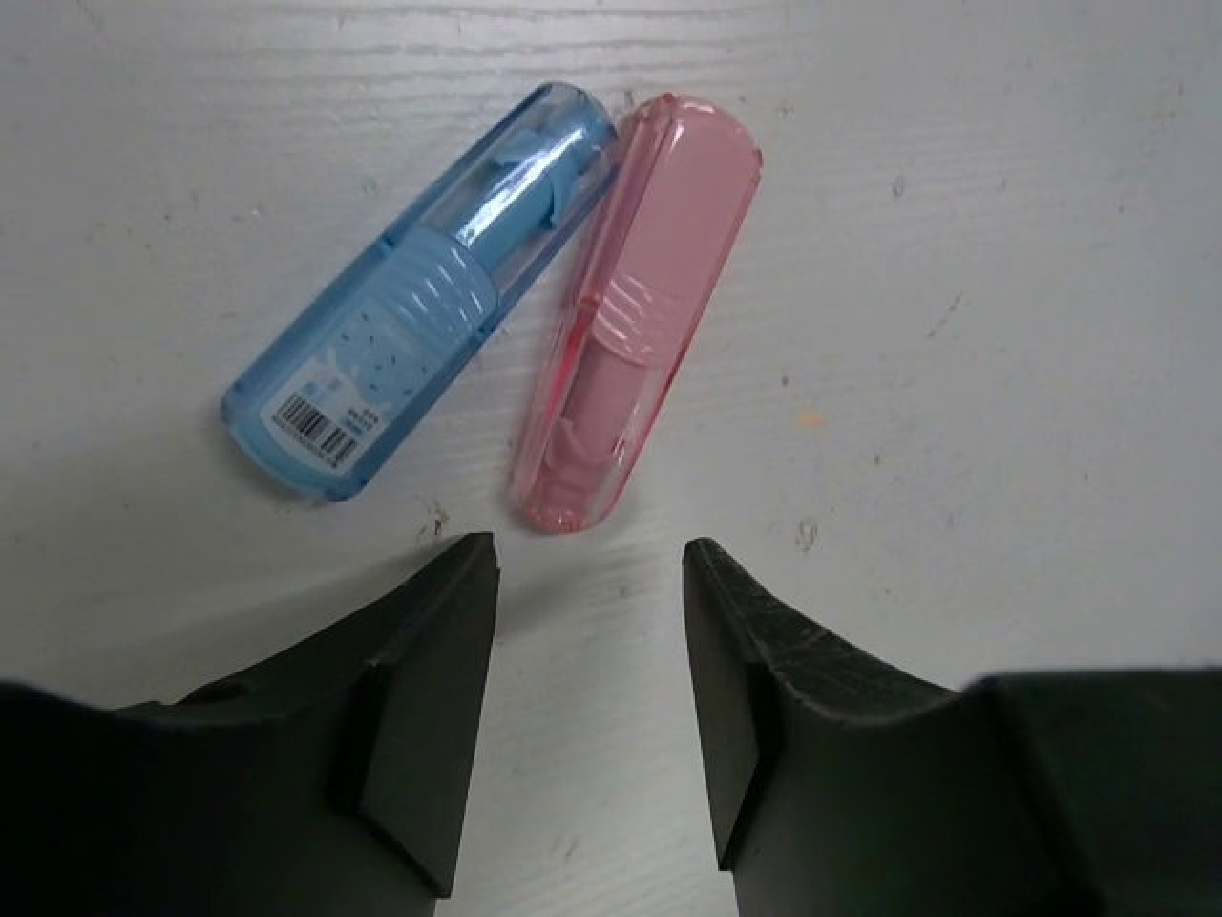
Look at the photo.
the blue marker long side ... 0.085m
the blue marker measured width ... 0.024m
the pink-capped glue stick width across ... 0.025m
